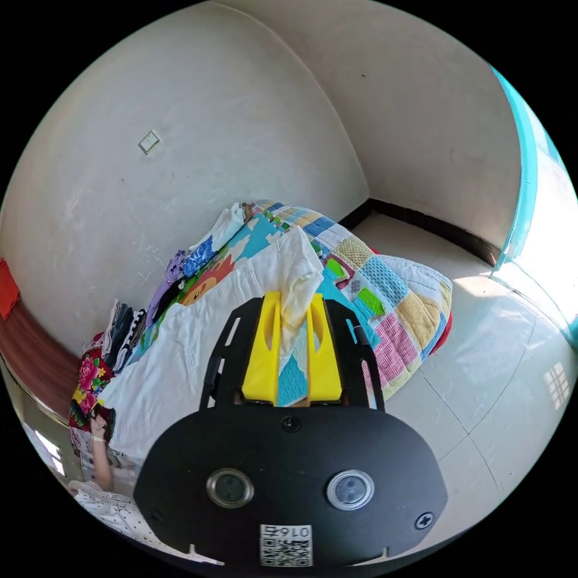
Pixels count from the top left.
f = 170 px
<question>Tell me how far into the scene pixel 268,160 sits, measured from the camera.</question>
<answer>1061 mm</answer>
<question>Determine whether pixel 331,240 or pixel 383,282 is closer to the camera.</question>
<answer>pixel 383,282</answer>
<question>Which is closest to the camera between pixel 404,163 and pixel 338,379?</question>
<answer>pixel 338,379</answer>
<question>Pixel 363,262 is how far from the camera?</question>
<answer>312 mm</answer>
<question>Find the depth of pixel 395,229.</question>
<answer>1411 mm</answer>
